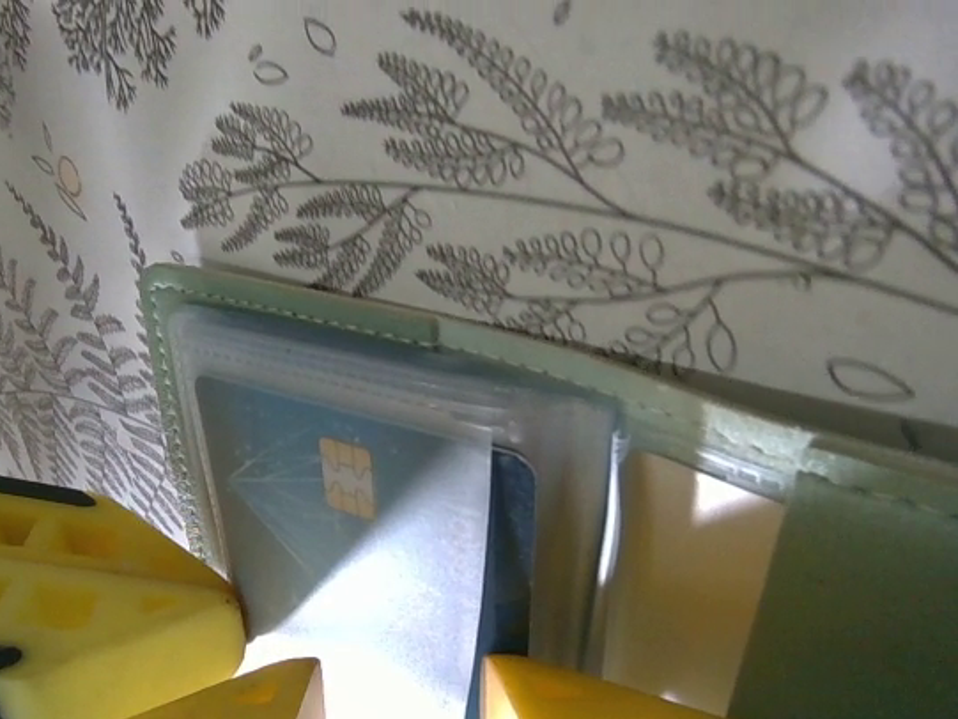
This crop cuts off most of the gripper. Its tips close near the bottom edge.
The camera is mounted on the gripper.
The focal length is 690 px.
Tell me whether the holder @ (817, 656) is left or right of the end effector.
The answer is right.

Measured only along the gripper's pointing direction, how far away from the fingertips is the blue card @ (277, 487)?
About 2.6cm.

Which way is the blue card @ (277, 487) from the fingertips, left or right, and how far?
2.0cm left, more or less.

